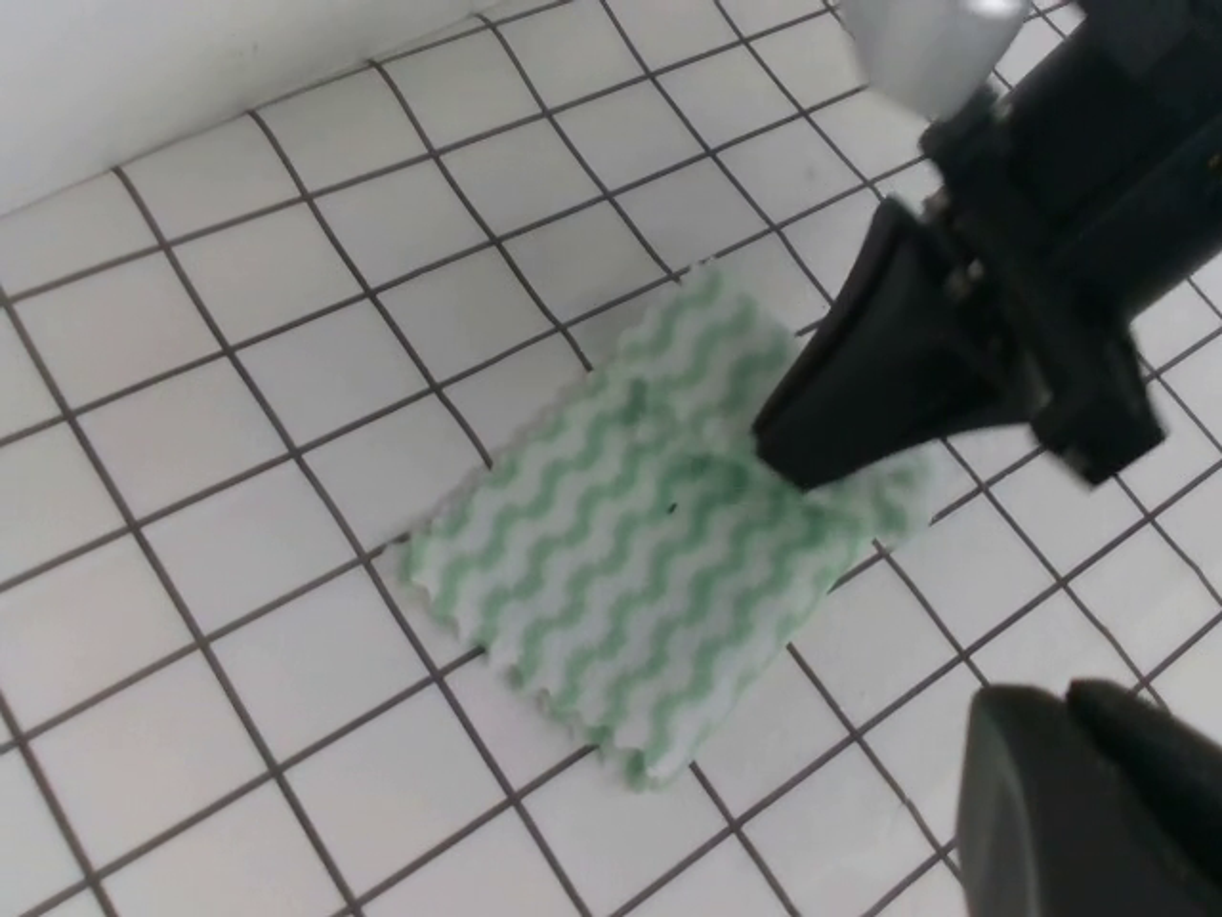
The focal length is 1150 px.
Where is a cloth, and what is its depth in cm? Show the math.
Position in the image: (631, 564)
Opposite edges: (553, 411), (787, 639)
Span in the image = √((787 − 553)² + (639 − 411)²) = 327 px
Physical span ≈ 10.2 cm
Distance = focal length × physical span / span in the image = 1150 × 10.2 / 327 = 35.9 cm
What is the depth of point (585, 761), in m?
0.319
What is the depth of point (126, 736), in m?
0.297
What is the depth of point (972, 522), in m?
0.382
